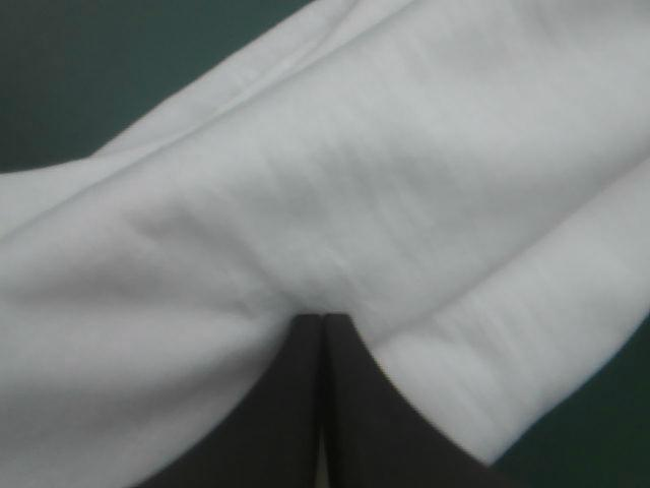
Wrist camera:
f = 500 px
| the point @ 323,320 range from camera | 113 mm |
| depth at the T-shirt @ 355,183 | 115 mm |
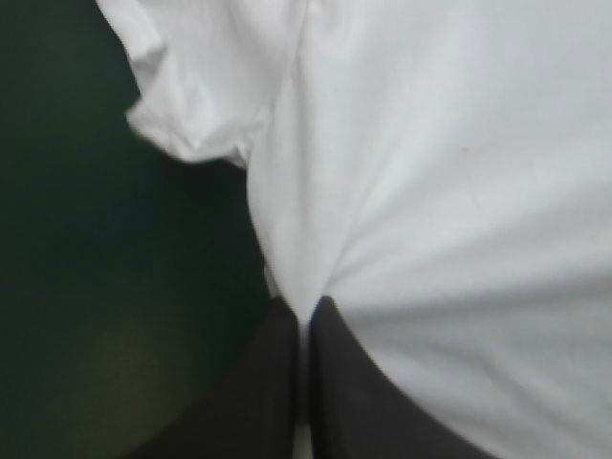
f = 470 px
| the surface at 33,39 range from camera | 247 mm |
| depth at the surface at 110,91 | 245 mm |
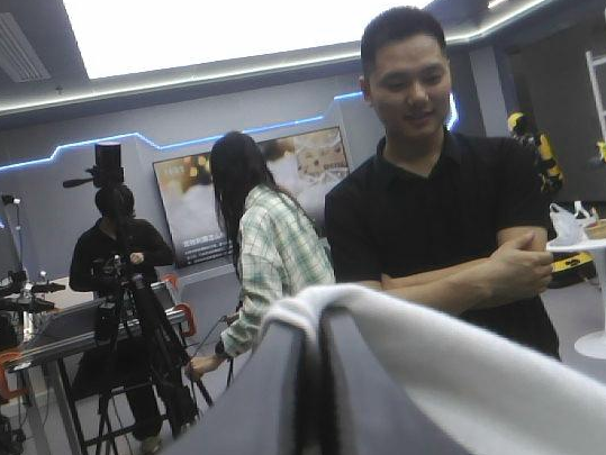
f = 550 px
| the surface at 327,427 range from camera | 96 mm |
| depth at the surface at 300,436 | 98 mm |
